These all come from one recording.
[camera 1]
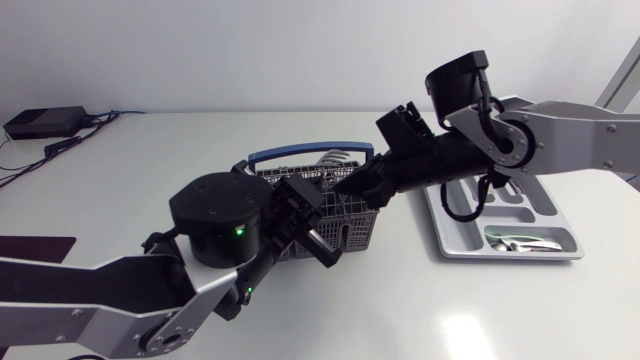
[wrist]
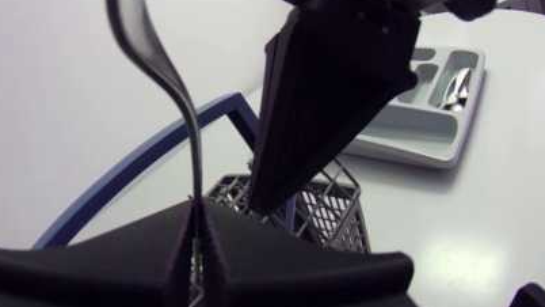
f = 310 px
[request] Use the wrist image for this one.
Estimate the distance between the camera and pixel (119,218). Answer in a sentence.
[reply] The distance between the camera and pixel (119,218) comes out to 567 mm.
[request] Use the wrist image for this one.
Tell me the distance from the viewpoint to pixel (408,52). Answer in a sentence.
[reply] Pixel (408,52) is at a depth of 102 mm.
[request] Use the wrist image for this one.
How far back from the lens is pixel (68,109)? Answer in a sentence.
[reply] The image puts pixel (68,109) at a depth of 558 mm.
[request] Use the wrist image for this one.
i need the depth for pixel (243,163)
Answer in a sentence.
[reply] The depth at pixel (243,163) is 560 mm.
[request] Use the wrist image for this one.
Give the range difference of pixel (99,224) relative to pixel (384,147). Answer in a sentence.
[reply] Compared with pixel (384,147), pixel (99,224) is farther from the lens by 210 mm.
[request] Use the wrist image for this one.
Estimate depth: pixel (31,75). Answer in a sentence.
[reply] The camera sees pixel (31,75) at a depth of 489 mm.
